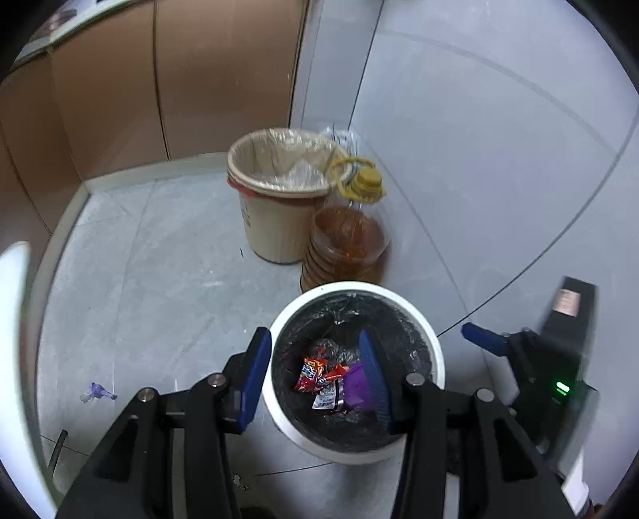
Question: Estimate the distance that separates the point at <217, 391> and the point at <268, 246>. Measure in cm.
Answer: roughly 55.0 cm

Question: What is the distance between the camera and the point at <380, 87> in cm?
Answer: roughly 43.8 cm

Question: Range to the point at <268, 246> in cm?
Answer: roughly 60.5 cm

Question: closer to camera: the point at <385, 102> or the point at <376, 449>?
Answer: the point at <376, 449>

